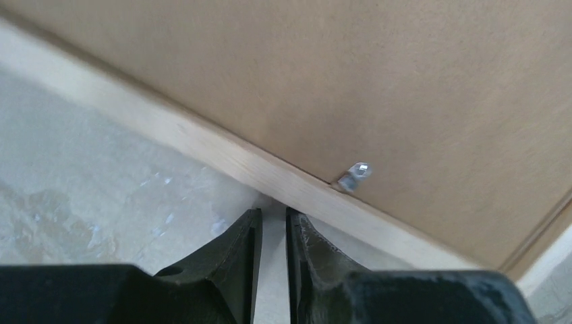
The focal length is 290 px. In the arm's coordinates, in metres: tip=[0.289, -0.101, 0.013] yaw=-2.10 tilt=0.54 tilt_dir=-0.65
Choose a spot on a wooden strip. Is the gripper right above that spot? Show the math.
Wooden strip: pixel (90, 86)
Spot straight below the gripper: (275, 212)
Error right in the picture ≈ -0.078 m
Error up in the picture ≈ 0.063 m
Picture right, in the arm's axes = (cos(yaw), sin(yaw)) = (cos(-2.10), sin(-2.10)) = (-0.505, -0.863)
Picture up, in the arm's axes = (-sin(yaw), cos(yaw)) = (0.863, -0.505)
Move = error right * picture right + error up * picture up = -0.078 * (-0.505, -0.863) + 0.063 * (0.863, -0.505) = (0.094, 0.035) m
Goal = tip + move = (0.289, -0.101) + (0.094, 0.035) = (0.383, -0.066) m
Length of the move = sqrt(0.094^2 + 0.035^2) = 0.100 m
Lined up (within 0.02 m)? 0.100 >= 0.02, so no
